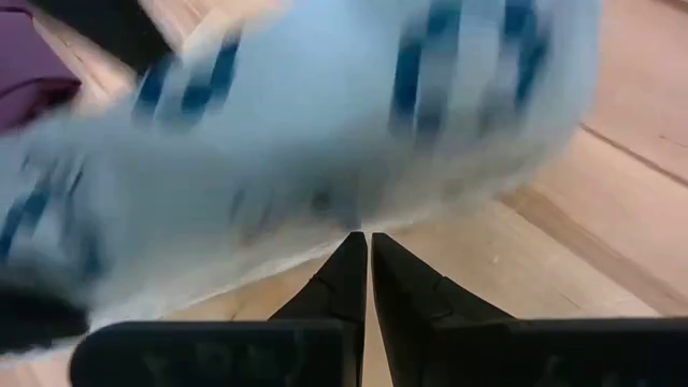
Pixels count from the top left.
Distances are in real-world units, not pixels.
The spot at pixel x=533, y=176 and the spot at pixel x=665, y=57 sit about 3 in from each other.
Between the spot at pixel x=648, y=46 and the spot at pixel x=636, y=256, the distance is 3 in.
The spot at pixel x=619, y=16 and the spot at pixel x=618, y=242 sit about 4 in from each other.
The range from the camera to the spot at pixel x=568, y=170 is 5 in.
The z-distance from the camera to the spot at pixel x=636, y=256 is 5 in.
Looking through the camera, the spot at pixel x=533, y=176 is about 6 in away.
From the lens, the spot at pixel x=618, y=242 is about 5 in away.
